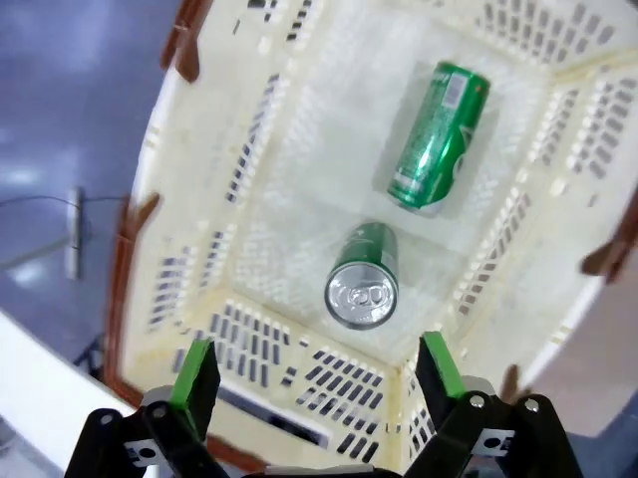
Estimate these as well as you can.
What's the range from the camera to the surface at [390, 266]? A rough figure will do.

25cm.

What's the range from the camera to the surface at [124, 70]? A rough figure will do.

124cm.

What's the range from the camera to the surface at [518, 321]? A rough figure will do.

20cm.

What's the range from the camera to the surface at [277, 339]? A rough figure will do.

37cm.

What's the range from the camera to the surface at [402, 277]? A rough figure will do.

37cm.

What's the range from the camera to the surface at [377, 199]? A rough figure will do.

35cm.

